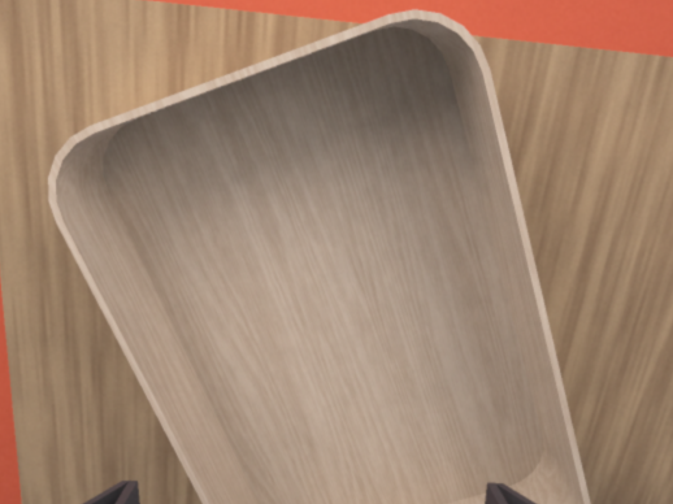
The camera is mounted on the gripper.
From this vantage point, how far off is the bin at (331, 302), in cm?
The depth of the bin at (331, 302) is 26.7 centimetres.
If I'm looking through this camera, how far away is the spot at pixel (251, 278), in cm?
The distance between the lens and the spot at pixel (251, 278) is 26.1 centimetres.
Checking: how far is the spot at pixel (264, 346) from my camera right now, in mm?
The camera is separated from the spot at pixel (264, 346) by 272 millimetres.
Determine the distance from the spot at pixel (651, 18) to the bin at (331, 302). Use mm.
The spot at pixel (651, 18) and the bin at (331, 302) are 176 millimetres apart.
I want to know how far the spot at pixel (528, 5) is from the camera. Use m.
The estimated depth of the spot at pixel (528, 5) from the camera is 0.234 metres.
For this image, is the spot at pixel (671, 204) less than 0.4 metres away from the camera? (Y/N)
Y
